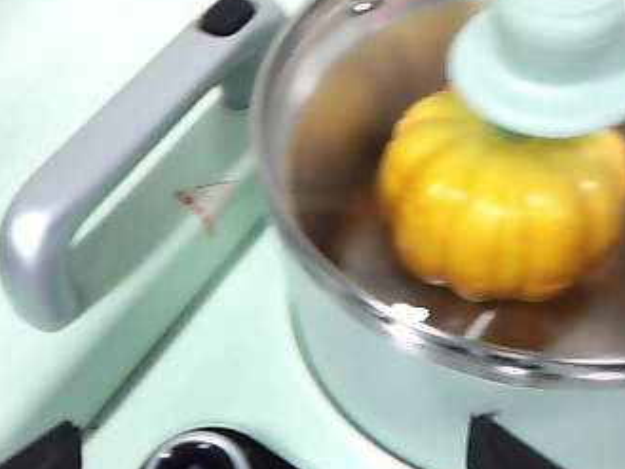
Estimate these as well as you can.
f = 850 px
(1) Is the spot at 179,382 set back farther from the camera than the spot at 508,407? Return a boolean.
Solution: true
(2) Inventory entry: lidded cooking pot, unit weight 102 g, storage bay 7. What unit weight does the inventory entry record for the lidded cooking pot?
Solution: The recorded unit weight is 102 g.
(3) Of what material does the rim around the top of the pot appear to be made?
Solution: Shiny, silver-coloured metal
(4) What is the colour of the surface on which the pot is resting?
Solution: Pale mint green
(5) Give the depth of the pumpkin seen at 506,194 relative to the camera.
Solution: roughly 26.9cm
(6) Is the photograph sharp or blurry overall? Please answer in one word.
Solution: Blurry
